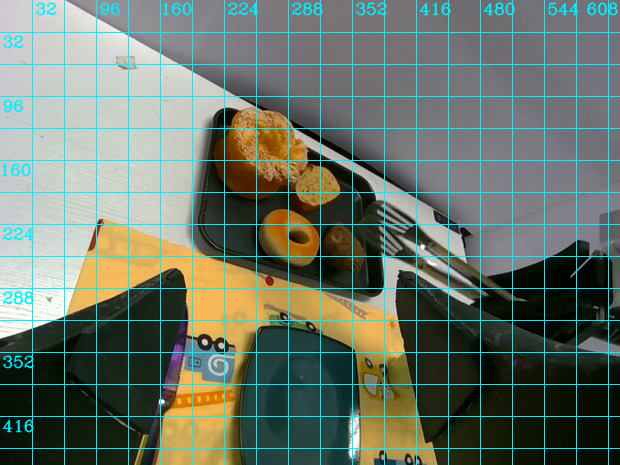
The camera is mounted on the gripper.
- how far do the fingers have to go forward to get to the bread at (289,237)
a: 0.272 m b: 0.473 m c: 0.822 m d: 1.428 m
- a
